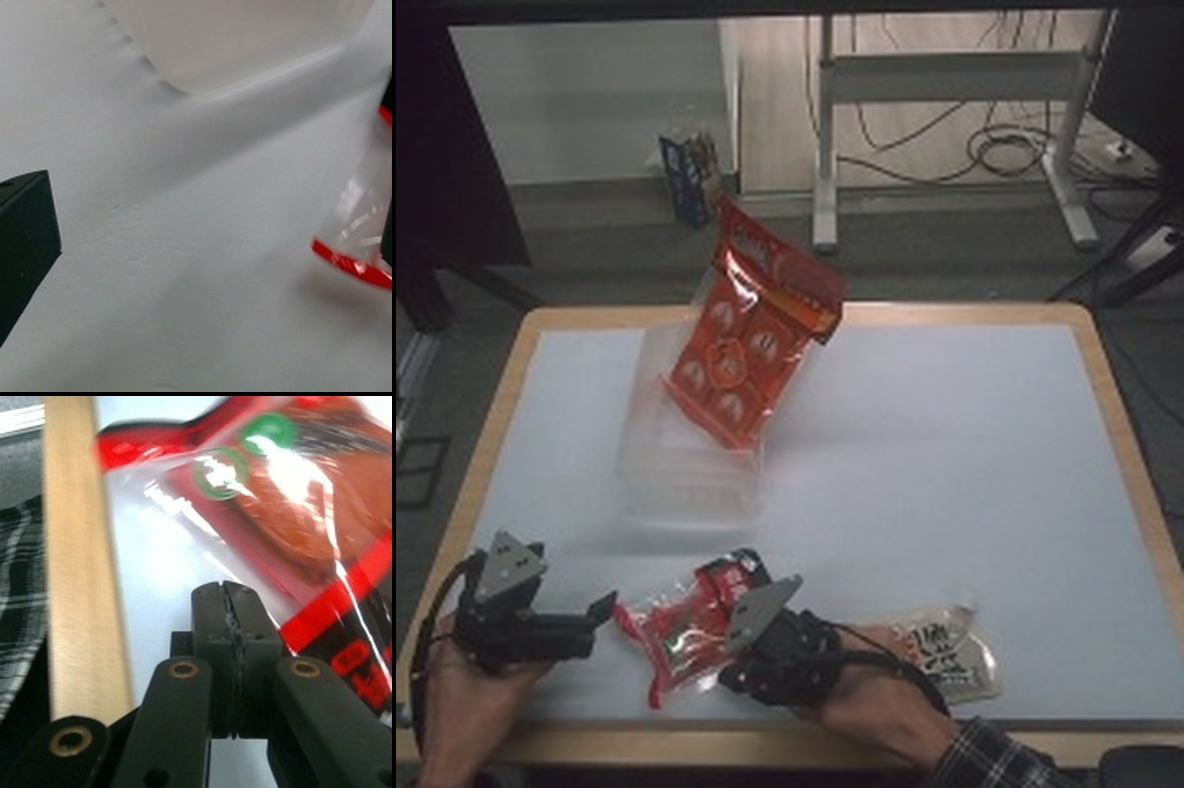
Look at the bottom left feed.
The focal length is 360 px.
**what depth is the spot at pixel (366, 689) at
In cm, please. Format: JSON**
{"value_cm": 10.1}

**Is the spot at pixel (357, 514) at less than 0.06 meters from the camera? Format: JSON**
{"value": false}

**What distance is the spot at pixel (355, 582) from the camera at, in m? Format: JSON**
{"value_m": 0.122}

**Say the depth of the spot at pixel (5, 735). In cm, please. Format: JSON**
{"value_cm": 17.7}

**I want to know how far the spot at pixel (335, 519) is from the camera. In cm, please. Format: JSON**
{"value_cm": 13.1}

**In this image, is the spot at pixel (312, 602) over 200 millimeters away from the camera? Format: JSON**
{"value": false}

